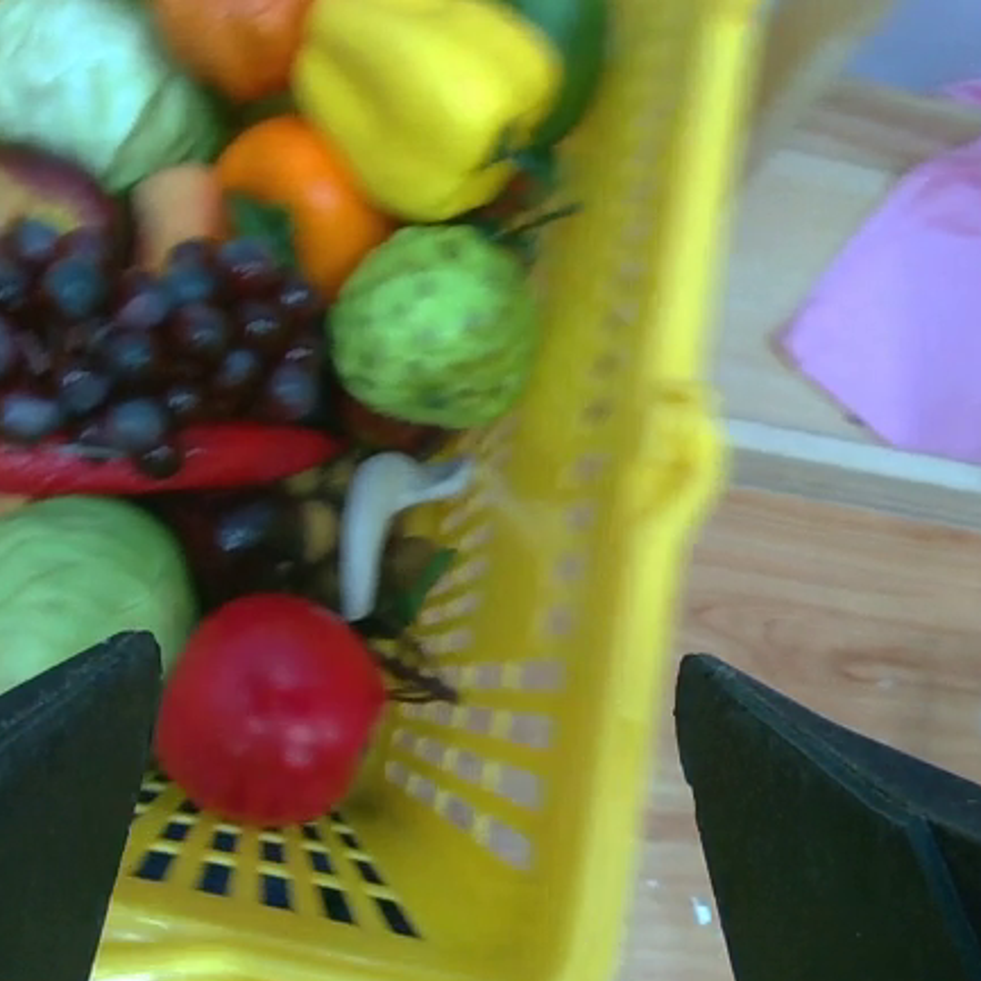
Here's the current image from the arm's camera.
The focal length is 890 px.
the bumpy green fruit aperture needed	7.6 centimeters.
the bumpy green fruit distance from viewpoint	31.0 centimeters.
